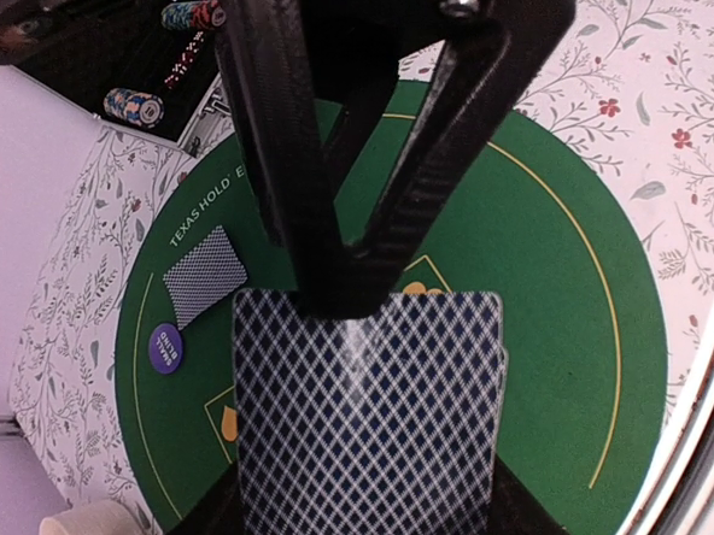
Operator: As seen in the photo, which lies farther from the camera: the spot at pixel (75,118) or the spot at pixel (474,411)?
Robot: The spot at pixel (75,118).
Operator: Measure how far the blue lattice-backed card deck at (369,439) and the spot at pixel (647,66) are from each other. Report lengths in cm. Roughly is fine.
Robot: ~35 centimeters.
Operator: Depth of the blue lattice-backed card deck at (369,439) from the viewer in cm? Roughly is fine.
Robot: ~8 centimeters.
Operator: distance from camera to the spot at pixel (339,492) in cm? Roughly is fine.
Robot: ~7 centimeters.
Operator: the spot at pixel (275,162) or the spot at pixel (647,66) nearer to camera
Robot: The spot at pixel (275,162).
Operator: What's the depth of the spot at pixel (632,69) in this frame in cm? Roughly is fine.
Robot: ~26 centimeters.
